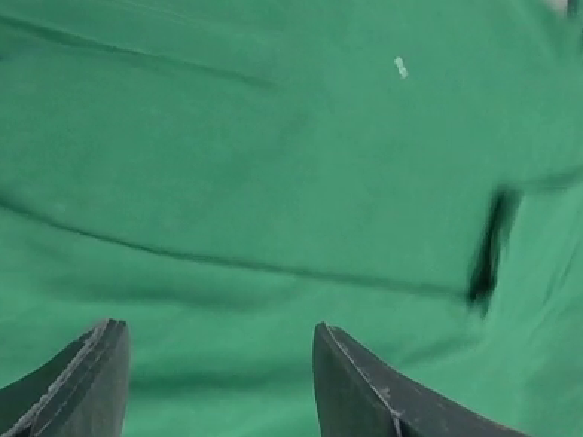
What's the distance to point 213,174 from the camera position (inches)? Leave out the unit.
11.7
Estimate the true distance between point 24,369 and point 72,43. Answer in inches. Leave out the unit.
5.7
In this picture, how far from the camera is point 400,15 (inches)? Leave out the unit.
13.6
Estimate the true distance between point 231,318 and point 204,57. Answer in inches. Leave out the unit.
5.4
How far is point 24,369 from where the picture was taken (inches)? Leave out the unit.
9.9
From the camera's point of view, which is nearer: point 231,318 or point 420,281?
point 231,318
